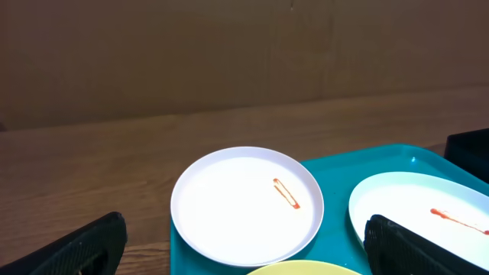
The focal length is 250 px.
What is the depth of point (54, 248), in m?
0.065
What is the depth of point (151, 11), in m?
0.496
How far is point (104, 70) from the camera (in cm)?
54.1
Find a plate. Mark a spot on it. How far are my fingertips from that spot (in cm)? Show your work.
Where the fingertips would meet: at (243, 226), depth ≈ 9.5 cm
Plate: at (247, 206), depth ≈ 32.2 cm
Forward = object depth − fingertip depth = 32.2 − 9.5 = 22.7 cm
Right of the fingertips ≈ 0.3 cm
Down from the fingertips ≈ 5.4 cm
Distance = √(forward² + right² + down²) = √(22.7² + 0.3² + 5.4²) = 23.3 cm
